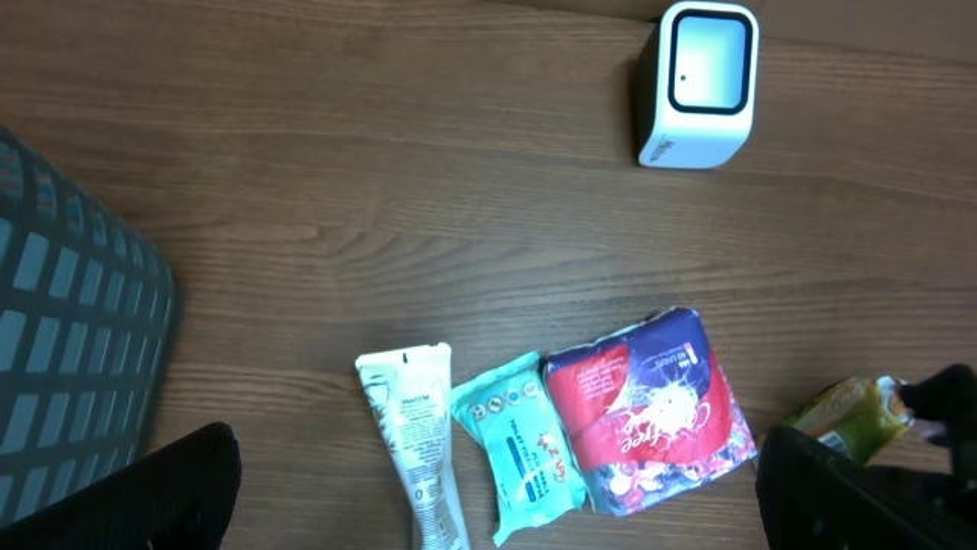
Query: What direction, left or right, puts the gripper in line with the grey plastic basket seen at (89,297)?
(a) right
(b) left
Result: (b) left
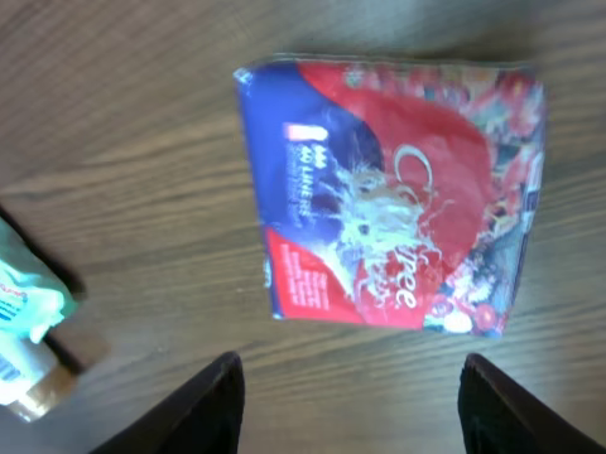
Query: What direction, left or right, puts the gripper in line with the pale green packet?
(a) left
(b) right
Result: (a) left
